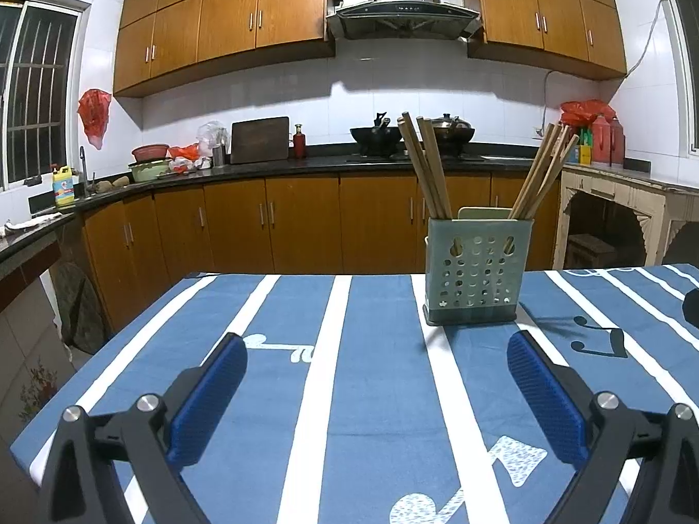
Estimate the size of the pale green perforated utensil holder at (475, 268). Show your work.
Physical size ≈ 15.9 cm
Edges: (475, 322), (480, 207)
Size in the image = √((480 - 475)² + (322 - 207)²) = 115 px
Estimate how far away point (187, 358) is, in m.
0.32
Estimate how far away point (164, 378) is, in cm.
28.0
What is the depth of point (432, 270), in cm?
38.8
